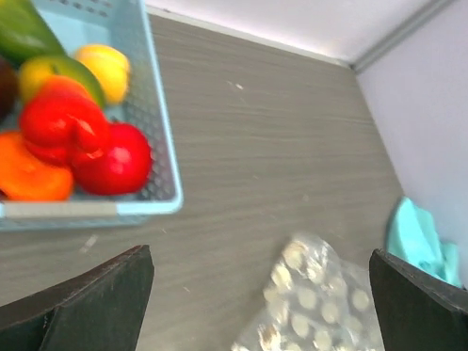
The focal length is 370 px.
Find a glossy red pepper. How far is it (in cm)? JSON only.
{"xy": [63, 125], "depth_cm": 26.9}
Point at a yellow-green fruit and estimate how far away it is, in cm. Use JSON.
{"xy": [109, 65], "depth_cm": 38.4}
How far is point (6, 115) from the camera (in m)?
0.324
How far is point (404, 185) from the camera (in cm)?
86.8
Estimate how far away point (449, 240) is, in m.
0.823
